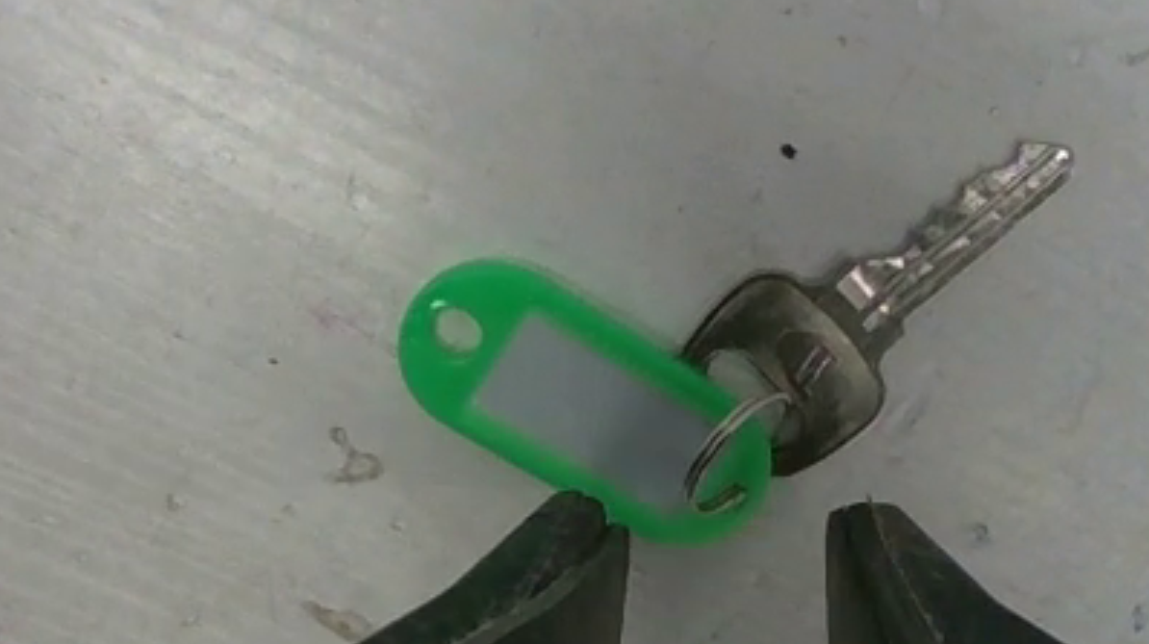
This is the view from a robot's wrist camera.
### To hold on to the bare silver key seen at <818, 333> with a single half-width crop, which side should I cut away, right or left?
left

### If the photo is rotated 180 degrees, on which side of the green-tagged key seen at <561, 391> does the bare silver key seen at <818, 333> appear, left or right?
left

